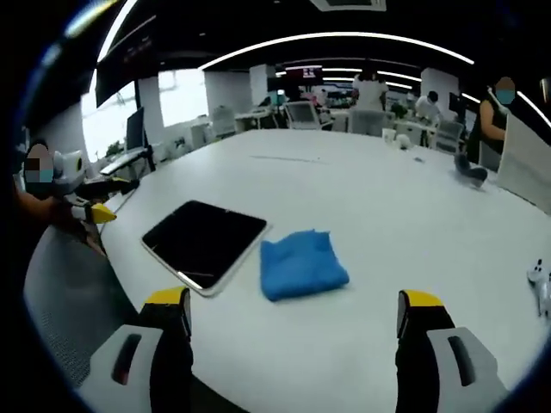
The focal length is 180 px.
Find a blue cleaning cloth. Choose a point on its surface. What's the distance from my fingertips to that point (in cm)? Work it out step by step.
Where the fingertips would meet: pixel (301, 284), depth ≈ 12.8 cm
Blue cleaning cloth: pixel (299, 266), depth ≈ 20.4 cm
Ahead = object depth - fingertip depth = 20.4 - 12.8 = 7.6 cm
Right of the fingertips ≈ 0.3 cm
Down from the fingertips ≈ 0.9 cm
Total distance = √(ahead² + right² + down²) = √(7.6² + 0.3² + 0.9²) = 7.7 cm
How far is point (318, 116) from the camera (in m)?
1.955
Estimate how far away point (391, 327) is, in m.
0.142
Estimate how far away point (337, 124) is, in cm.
256.0
